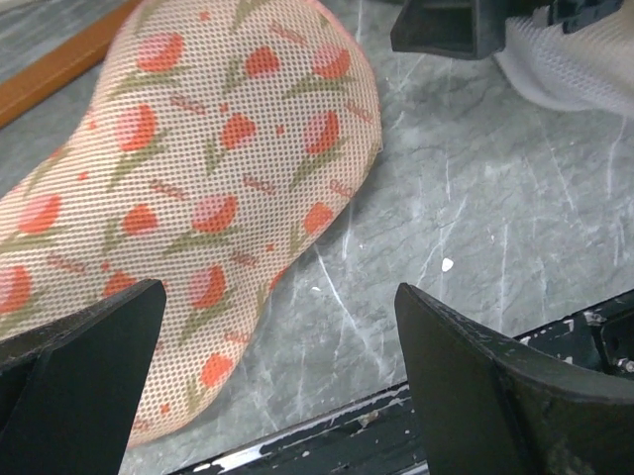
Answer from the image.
How much is the distance from the spot at pixel (371, 356) to the spot at pixel (122, 117)?
A. 16.6 inches B. 29.7 inches C. 9.3 inches
-> C
Checking: how far is the spot at pixel (122, 117) from my camera right now?
A. 9.5 inches B. 5.3 inches C. 17.1 inches
-> A
If you measured from the camera, would the spot at pixel (371, 356) or the spot at pixel (6, 411) be closer?
A. the spot at pixel (6, 411) B. the spot at pixel (371, 356)
-> A
i need the depth for the spot at pixel (624, 162)
A. 7.7 inches B. 14.2 inches C. 4.1 inches
-> B
distance camera the spot at pixel (190, 343)
A. 6.1 inches B. 3.7 inches C. 2.2 inches D. 10.1 inches
-> D
Next, the distance between the spot at pixel (190, 343) and the spot at pixel (475, 285).
A. 8.5 inches B. 4.9 inches
-> A
From where this photo was taken, how far away is the spot at pixel (475, 285)?
A. 28.8 inches B. 62.6 inches C. 13.3 inches
-> C
